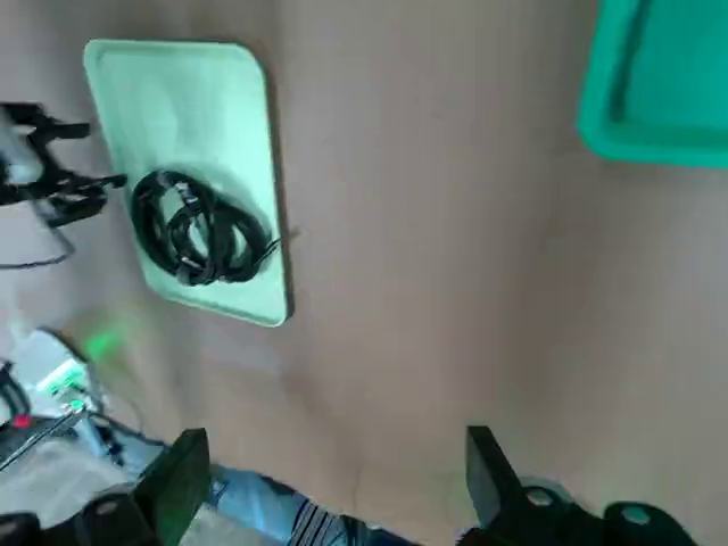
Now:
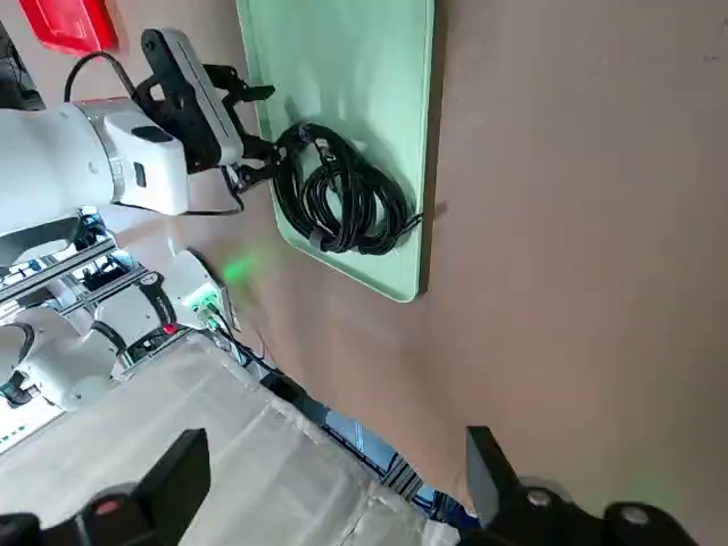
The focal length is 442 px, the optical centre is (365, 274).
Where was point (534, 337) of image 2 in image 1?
[387, 327]
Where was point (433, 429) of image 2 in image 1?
[325, 448]
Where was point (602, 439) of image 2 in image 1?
[456, 402]
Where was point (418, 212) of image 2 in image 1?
[275, 238]
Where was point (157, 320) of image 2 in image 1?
[7, 412]
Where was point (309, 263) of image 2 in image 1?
[181, 310]
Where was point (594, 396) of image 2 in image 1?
[442, 365]
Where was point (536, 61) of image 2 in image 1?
[343, 106]
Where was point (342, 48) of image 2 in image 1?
[191, 107]
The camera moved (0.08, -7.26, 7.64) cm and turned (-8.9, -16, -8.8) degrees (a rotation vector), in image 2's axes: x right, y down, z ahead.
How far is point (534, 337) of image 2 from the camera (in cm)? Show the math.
Match in image 1: (387, 327)
Lens distortion: small
Corrected for the turn = (387, 327) rotated by (8.9, 16, 8.8) degrees = (511, 272)
Parallax in y = 272 - 337 = -65 px
Pixels from centre = 272 - 274 = -2 px
Depth = (focal length * move down - pixels from centre * move ahead) / parallax = (442 * (-7.26) - (-2) * 7.64) / (-65) = (-3208.92 - (-15.28)) / (-65) = -3193.64 / (-65) = 49.1 cm
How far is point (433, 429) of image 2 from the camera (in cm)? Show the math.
Match in image 1: (325, 448)
Lens distortion: small
Corrected for the turn = (325, 448) rotated by (8.9, 16, 8.8) degrees = (428, 375)
Parallax in y = 375 - 429 = -54 px
Pixels from centre = 375 - 274 = 101 px
Depth = (focal length * move down - pixels from centre * move ahead) / parallax = (442 * (-7.26) - 101 * 7.64) / (-54) = (-3208.92 - 771.64) / (-54) = -3980.56 / (-54) = 73.7 cm
